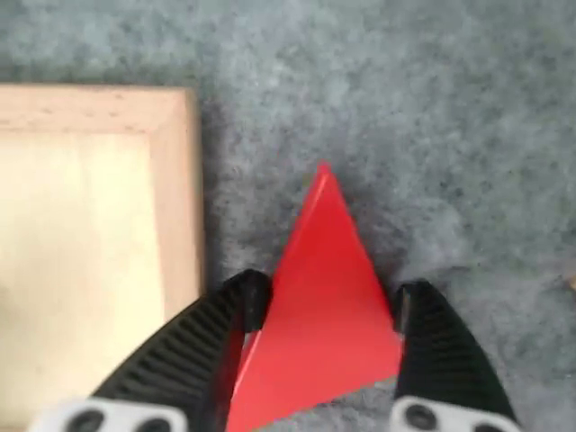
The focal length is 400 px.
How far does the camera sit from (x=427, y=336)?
9.5cm

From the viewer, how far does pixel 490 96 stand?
0.327ft

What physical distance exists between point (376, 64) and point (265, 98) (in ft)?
0.092

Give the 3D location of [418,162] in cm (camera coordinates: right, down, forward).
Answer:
(3.2, -1.4, 10.6)

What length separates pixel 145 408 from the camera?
7.3 cm

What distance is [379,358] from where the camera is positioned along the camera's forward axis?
123 mm

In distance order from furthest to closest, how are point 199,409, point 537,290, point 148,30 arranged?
point 537,290
point 148,30
point 199,409

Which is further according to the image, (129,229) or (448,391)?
(129,229)

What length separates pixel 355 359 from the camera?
0.402ft

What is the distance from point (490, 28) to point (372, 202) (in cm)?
5.0

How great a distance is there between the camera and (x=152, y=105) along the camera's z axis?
91 millimetres

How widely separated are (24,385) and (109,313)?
4.7cm

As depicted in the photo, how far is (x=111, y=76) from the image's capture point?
0.331ft

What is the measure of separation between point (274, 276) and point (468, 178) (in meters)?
0.059

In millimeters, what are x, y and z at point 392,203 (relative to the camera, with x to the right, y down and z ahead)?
(26, -3, 111)

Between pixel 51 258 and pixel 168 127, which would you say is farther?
pixel 51 258

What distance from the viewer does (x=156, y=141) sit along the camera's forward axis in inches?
3.79
